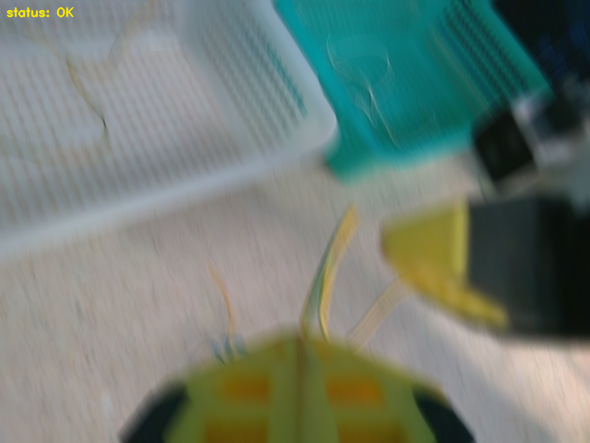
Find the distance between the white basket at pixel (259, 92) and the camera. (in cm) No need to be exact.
Approximately 35 cm

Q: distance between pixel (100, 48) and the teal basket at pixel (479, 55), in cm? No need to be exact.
Approximately 50 cm

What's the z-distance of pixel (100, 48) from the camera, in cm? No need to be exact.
Approximately 36 cm

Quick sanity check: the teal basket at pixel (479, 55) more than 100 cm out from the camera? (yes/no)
No

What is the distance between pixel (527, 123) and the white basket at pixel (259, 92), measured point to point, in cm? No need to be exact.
Approximately 24 cm

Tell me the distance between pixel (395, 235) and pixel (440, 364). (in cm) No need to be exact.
Approximately 27 cm

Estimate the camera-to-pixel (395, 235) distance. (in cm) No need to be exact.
Approximately 16 cm

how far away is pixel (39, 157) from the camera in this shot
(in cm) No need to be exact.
Approximately 30 cm

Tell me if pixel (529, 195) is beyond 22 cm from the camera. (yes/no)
No

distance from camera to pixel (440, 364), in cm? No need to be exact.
Approximately 37 cm

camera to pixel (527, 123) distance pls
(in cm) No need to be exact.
Approximately 18 cm

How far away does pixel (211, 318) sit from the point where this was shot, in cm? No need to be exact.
Approximately 30 cm

